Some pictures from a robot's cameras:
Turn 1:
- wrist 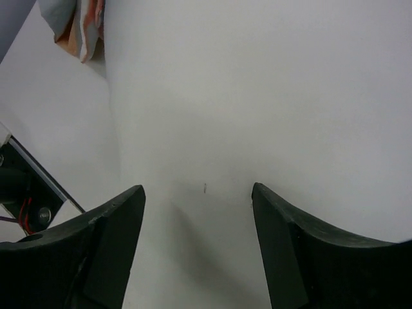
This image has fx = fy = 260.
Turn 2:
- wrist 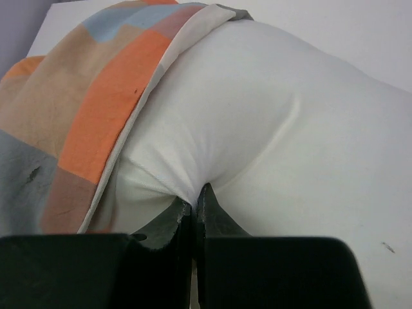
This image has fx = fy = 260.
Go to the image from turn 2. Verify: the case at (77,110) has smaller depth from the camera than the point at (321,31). yes
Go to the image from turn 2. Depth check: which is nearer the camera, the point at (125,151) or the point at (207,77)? the point at (125,151)
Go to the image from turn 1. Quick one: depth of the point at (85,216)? 97 mm
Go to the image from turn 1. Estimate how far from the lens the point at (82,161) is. 435 mm
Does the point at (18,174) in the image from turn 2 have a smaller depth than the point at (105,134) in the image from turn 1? yes
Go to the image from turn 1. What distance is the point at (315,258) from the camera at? 64 mm
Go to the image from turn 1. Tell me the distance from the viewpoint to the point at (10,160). 472 mm
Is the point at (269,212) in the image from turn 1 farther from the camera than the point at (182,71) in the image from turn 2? no
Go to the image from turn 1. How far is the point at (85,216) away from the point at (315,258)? 81 mm
